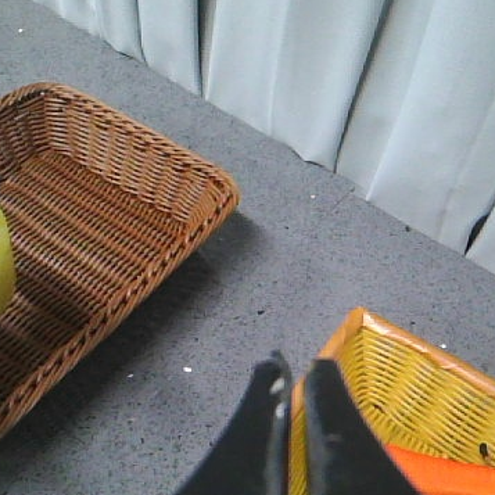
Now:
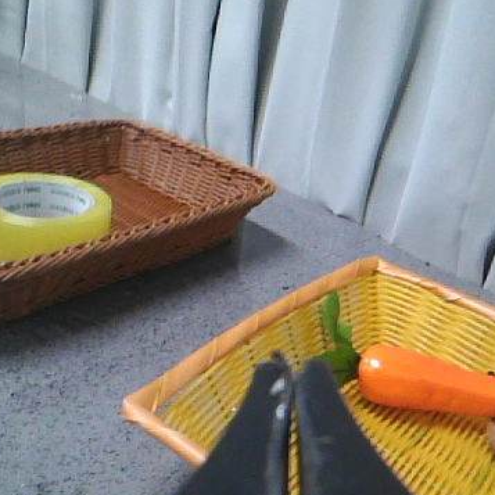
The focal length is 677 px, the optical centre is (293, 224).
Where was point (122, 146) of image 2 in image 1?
[46, 117]
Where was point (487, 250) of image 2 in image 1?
[472, 227]
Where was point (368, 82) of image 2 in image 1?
[338, 26]
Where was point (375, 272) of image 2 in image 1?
[361, 328]
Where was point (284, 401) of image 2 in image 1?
on the gripper
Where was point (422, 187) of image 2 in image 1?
[403, 160]
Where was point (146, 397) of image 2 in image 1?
out of view
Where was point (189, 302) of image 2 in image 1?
[160, 365]
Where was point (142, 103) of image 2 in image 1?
out of view
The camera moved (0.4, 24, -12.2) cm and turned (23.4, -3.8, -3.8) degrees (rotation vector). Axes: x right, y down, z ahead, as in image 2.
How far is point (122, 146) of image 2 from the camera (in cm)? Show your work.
Match in image 1: (46, 117)
Lens distortion: small
Without the rotation = (46, 117) rotated by (-23.4, 3.8, 3.8) degrees = (91, 382)
Parallax in y = 382 - 146 = 236 px
Pixels from centre = 382 - 224 = 158 px
Depth = (focal length * move down - pixels from centre * move ahead) / parallax = (677 * 24 - 158 * (-12.2)) / 236 = (16248 - (-1927.6)) / 236 = 18175.6 / 236 = 77.0 cm
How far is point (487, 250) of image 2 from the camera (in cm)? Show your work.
Match in image 1: (472, 227)
Lens distortion: small
Without the rotation = (472, 227) rotated by (-23.4, 3.8, 3.8) degrees = (531, 539)
Parallax in y = 539 - 250 = 289 px
Pixels from centre = 539 - 224 = 315 px
Depth = (focal length * move down - pixels from centre * move ahead) / parallax = (677 * 24 - 315 * (-12.2)) / 289 = (16248 - (-3843)) / 289 = 20091 / 289 = 69.5 cm
